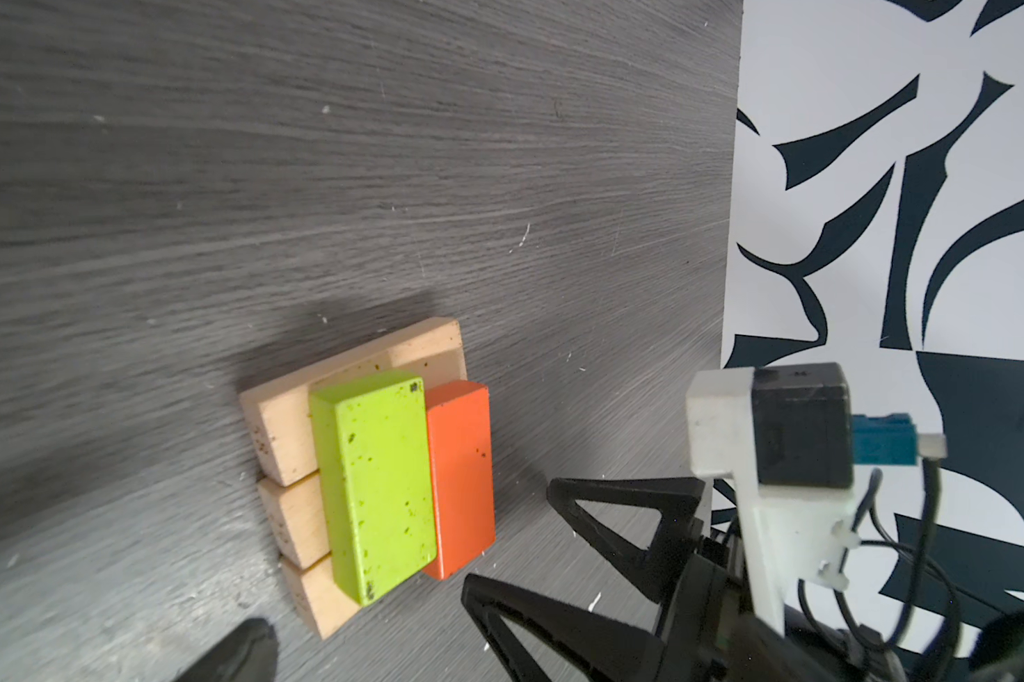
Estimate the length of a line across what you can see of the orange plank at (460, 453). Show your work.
True size ≈ 6.3 cm
Edge pixels: (459, 569), (461, 381)
Size in the image = √((461 − 459)² + (569 − 381)²) = 188 px
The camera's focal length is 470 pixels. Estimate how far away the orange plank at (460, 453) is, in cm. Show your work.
Depth = focal length × true size ÷ size in the image = 470 × 6.3 ÷ 188 = 15.8 cm
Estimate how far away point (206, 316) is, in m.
0.12
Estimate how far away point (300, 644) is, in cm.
15.5
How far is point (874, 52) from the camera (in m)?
0.41
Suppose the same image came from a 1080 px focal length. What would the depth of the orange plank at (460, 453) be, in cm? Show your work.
Depth = focal length × true size ÷ size in the image = 1080 × 6.3 ÷ 188 = 36.2 cm
